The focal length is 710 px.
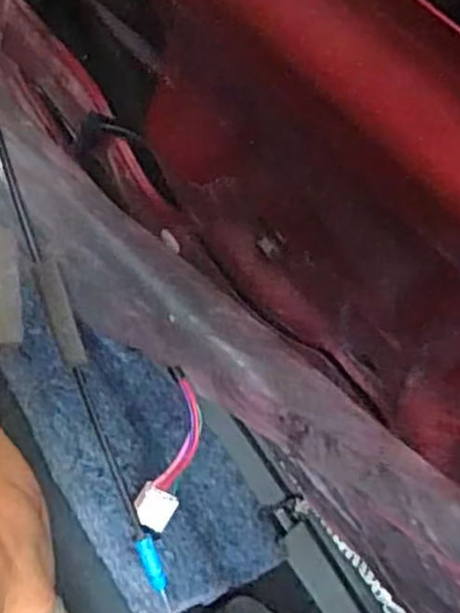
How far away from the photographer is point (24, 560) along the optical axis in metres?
0.206

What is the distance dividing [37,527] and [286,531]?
1.876 ft

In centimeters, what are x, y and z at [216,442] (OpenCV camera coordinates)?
(-1.5, 14.2, 76.6)

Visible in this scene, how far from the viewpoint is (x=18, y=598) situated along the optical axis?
7.90 inches

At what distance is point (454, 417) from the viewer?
0.808 ft

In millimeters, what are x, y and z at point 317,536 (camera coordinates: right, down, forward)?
(86, 230, 751)

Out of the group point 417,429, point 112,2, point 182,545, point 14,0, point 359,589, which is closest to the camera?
point 417,429

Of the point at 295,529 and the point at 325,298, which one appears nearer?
the point at 325,298

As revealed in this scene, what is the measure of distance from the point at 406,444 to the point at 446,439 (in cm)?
2.3

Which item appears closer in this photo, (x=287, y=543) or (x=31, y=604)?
(x=31, y=604)

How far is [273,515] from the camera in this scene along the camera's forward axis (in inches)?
29.77

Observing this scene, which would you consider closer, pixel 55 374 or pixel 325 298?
pixel 325 298

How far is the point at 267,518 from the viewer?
2.443 feet

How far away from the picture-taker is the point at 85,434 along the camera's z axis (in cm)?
49.3

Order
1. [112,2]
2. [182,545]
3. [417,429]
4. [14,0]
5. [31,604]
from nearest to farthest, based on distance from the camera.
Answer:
[31,604]
[417,429]
[14,0]
[182,545]
[112,2]

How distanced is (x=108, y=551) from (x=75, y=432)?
0.275ft

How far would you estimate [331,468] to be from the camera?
337 millimetres

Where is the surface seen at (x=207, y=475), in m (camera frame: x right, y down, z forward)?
(-0.023, 0.163, 0.710)

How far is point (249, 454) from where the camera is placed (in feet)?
2.581

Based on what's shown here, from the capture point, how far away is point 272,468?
2.531 ft

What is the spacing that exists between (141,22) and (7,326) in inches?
16.42

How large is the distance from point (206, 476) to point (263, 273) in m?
0.440

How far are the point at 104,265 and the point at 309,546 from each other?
52.2cm
